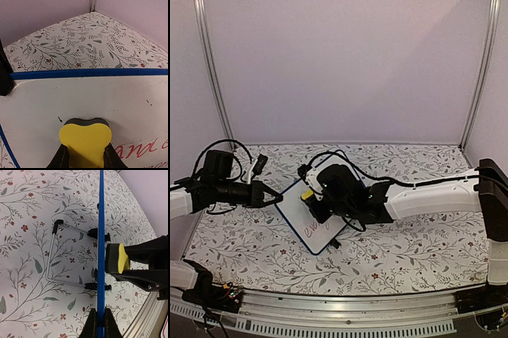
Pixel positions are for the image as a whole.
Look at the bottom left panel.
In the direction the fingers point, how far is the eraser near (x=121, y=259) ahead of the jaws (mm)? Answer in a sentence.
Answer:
The remaining forward travel before the fingers are even with the eraser near (x=121, y=259) is 64 millimeters.
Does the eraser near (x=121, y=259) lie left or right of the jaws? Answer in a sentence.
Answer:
With respect to the fingers, the eraser near (x=121, y=259) is located on the right.
